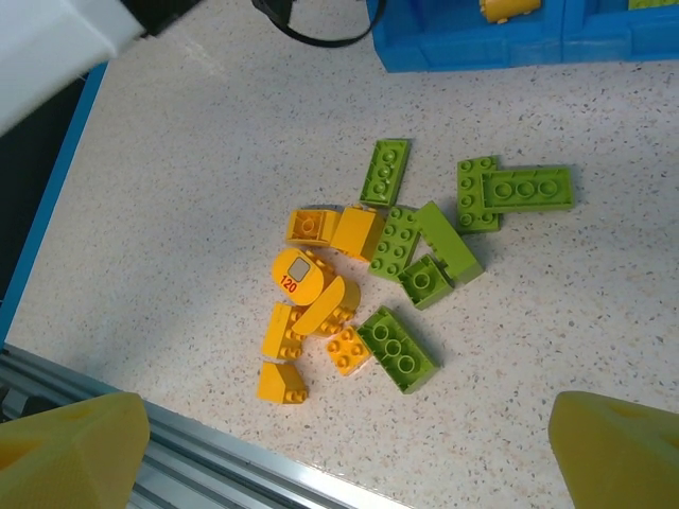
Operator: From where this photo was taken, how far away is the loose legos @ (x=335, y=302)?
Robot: 34.5 centimeters.
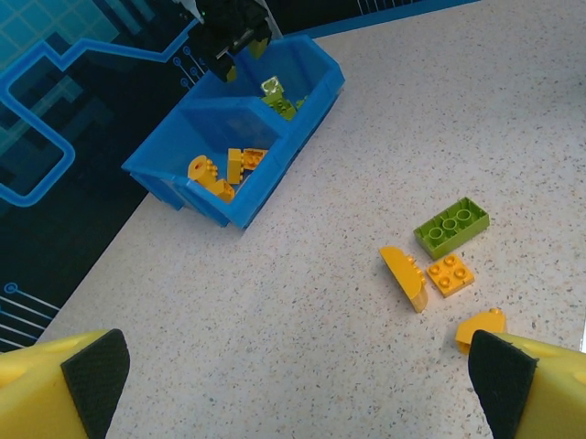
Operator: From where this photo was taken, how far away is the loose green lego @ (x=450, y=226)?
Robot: 35.5 centimeters.
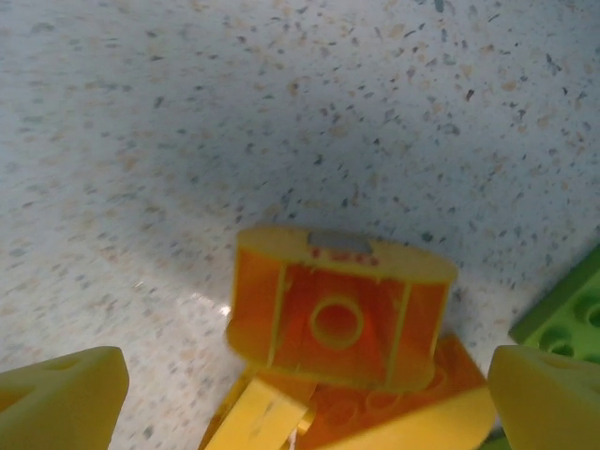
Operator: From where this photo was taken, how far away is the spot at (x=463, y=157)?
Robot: 12.1 centimeters.
